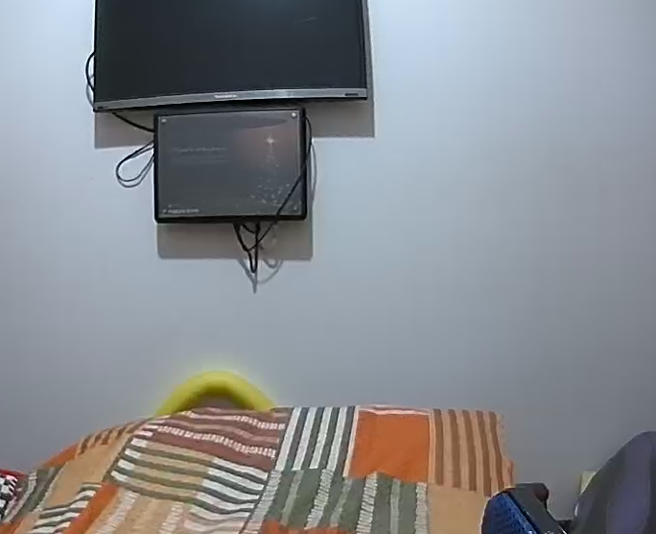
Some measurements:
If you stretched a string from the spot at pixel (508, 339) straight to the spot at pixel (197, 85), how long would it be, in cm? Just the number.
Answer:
106.6
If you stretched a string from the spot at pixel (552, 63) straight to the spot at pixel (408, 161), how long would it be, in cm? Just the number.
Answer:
53.4
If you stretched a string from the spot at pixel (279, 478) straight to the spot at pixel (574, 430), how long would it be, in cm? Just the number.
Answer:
118.2
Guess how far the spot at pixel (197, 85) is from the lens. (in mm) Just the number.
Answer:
1461
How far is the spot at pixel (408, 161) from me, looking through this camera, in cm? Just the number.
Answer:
155.2
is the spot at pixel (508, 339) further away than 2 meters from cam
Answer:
No.
